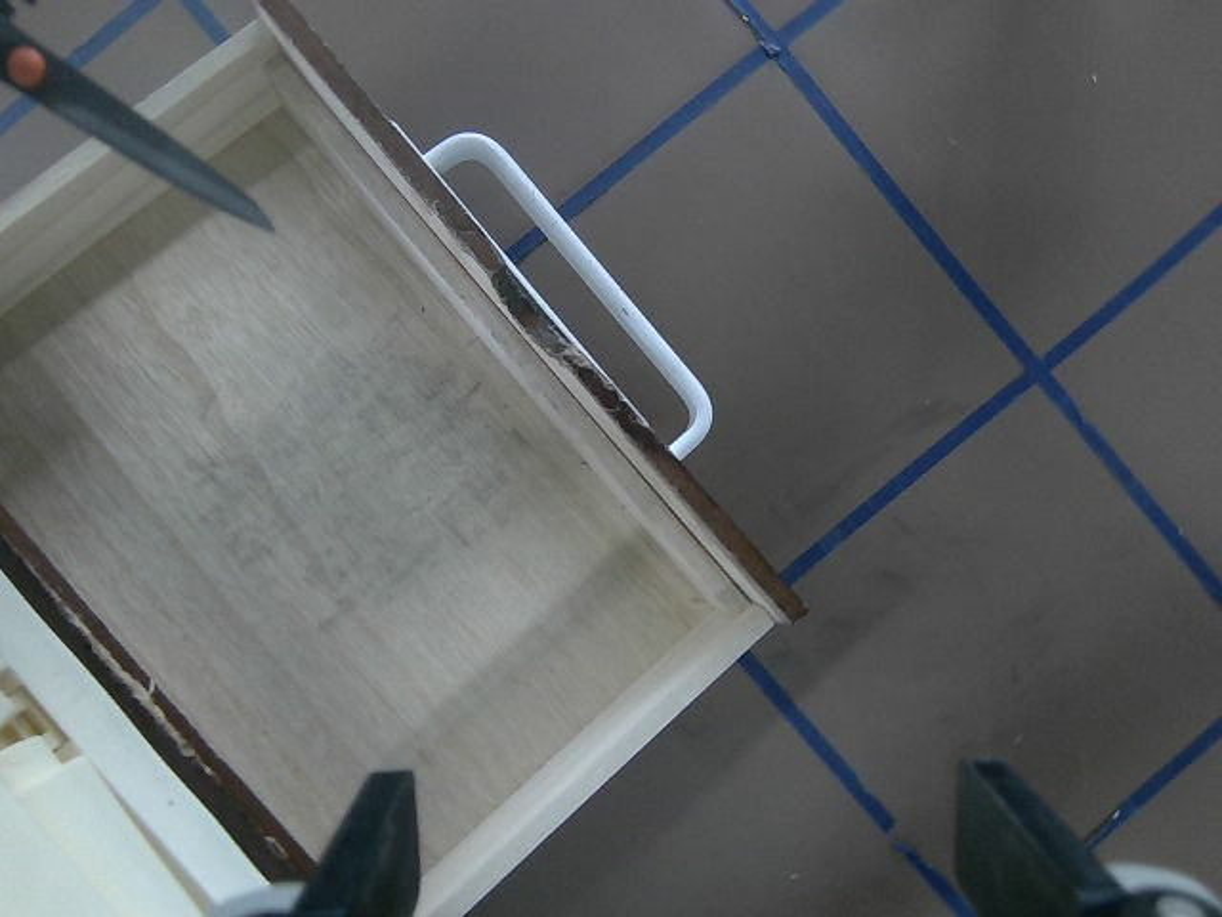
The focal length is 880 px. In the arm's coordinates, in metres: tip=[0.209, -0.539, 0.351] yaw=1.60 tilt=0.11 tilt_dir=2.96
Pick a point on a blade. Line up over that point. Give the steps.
Blade: at (69, 94)
Where the gripper would land: (632, 595)
Gap right in the picture ≈ -0.156 m
Gap up in the picture ≈ 0.163 m
Picture right, in the arm's axes = (cos(yaw), sin(yaw)) = (cos(1.60), sin(1.60)) = (-0.029, 1.000)
Picture up, in the arm's axes = (-sin(yaw), cos(yaw)) = (-1.000, -0.029)
Move = gap right * picture right + gap up * picture up = -0.156 * (-0.029, 1.000) + 0.163 * (-1.000, -0.029) = (-0.158, -0.161) m
Goal = tip + move = (0.209, -0.539) + (-0.158, -0.161) = (0.051, -0.700) m
Length of the move = sqrt((-0.158)^2 + (-0.161)^2) = 0.226 m
Lined up before the move (within 0.02 m)? 0.226 >= 0.02, so no
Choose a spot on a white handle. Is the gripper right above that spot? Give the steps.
White handle: at (464, 148)
Where the gripper would land: (632, 595)
Gap right in the picture ≈ -0.068 m
Gap up in the picture ≈ 0.195 m
Picture right, in the arm's axes = (cos(yaw), sin(yaw)) = (cos(1.60), sin(1.60)) = (-0.029, 1.000)
Picture up, in the arm's axes = (-sin(yaw), cos(yaw)) = (-1.000, -0.029)
Move = gap right * picture right + gap up * picture up = -0.068 * (-0.029, 1.000) + 0.195 * (-1.000, -0.029) = (-0.193, -0.074) m
Goal = tip + move = (0.209, -0.539) + (-0.193, -0.074) = (0.016, -0.613) m
Length of the move = sqrt((-0.193)^2 + (-0.074)^2) = 0.207 m
Lined up (within 0.02 m)? 0.207 >= 0.02, so no
